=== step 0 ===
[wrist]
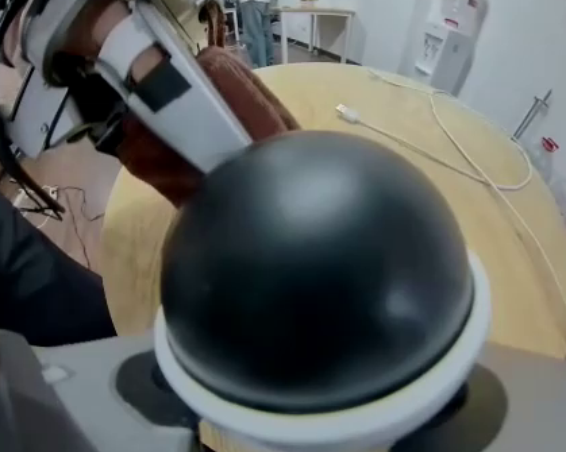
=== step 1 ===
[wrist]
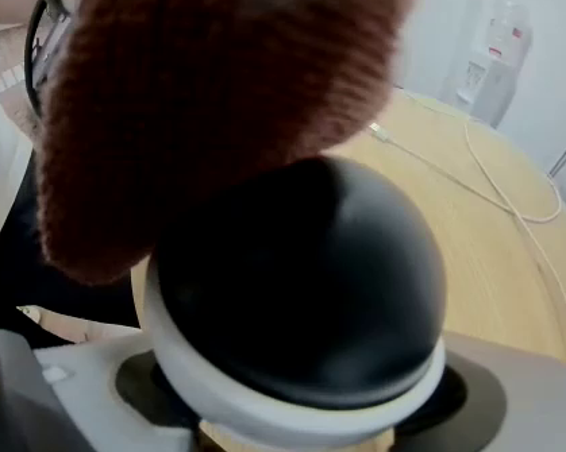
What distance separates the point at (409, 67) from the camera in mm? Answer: 1432mm
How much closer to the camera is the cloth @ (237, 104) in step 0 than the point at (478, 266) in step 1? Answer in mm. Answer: 32mm
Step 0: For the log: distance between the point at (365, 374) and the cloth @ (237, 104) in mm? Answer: 121mm
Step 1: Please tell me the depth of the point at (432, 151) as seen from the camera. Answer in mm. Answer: 200mm
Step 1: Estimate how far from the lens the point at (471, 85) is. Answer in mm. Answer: 889mm
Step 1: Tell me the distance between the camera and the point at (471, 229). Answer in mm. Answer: 135mm
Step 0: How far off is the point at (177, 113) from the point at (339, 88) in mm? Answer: 292mm
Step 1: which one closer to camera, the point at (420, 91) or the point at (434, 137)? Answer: the point at (434, 137)
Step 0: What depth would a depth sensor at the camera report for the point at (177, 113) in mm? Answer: 68mm
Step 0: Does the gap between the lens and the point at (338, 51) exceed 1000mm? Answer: yes
